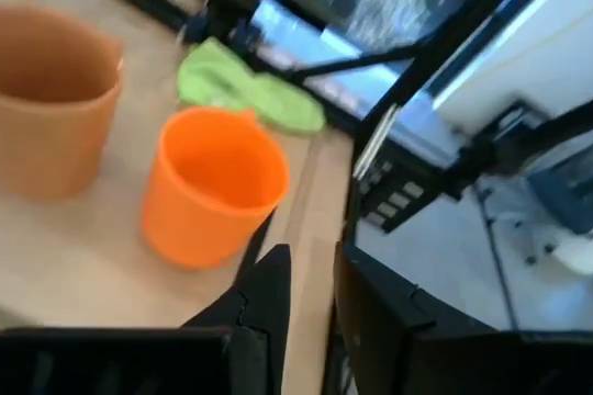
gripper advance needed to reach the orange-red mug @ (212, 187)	17.7 cm
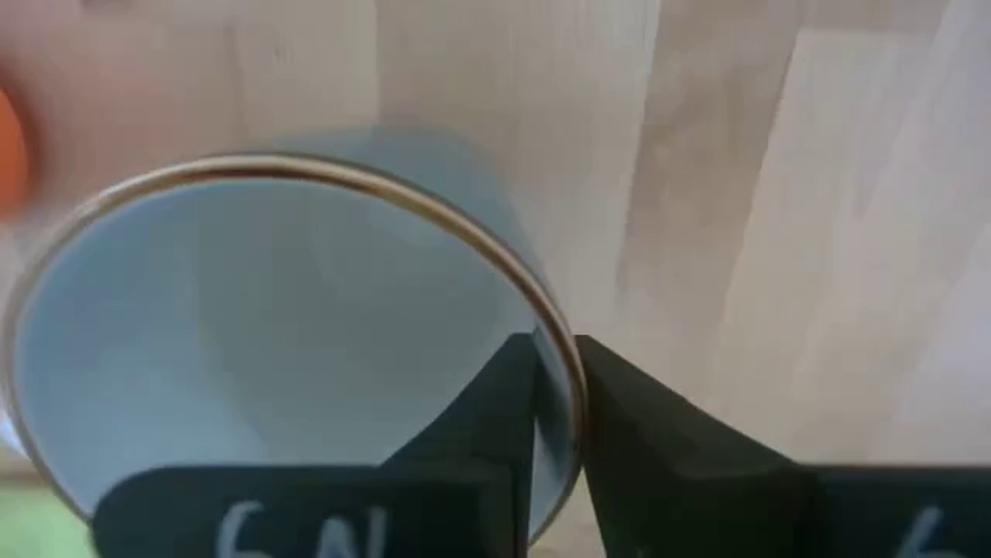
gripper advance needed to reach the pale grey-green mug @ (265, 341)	4.4 cm
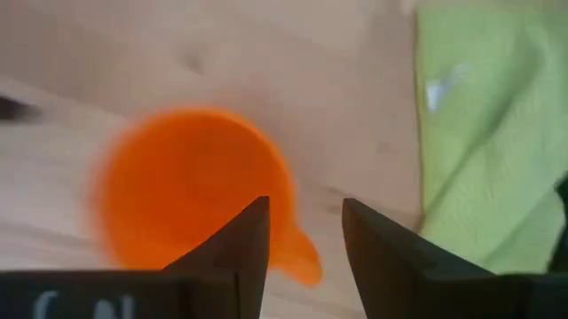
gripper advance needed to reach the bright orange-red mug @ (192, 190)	6.7 cm
